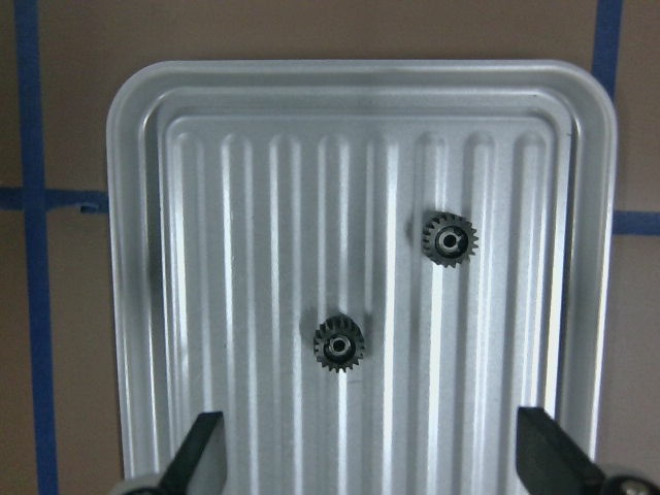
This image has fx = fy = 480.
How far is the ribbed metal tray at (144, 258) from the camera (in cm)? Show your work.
True size ~ 20.4 cm
Opposite edges: (112, 277), (607, 277)
Size in pixels = 607 - 112 = 495 px
Depth = focal length * true size / size in pixels = 480 * 20.4 / 495 = 19.8 cm
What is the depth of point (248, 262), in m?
0.208
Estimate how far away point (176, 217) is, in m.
0.208
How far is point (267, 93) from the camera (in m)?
0.199
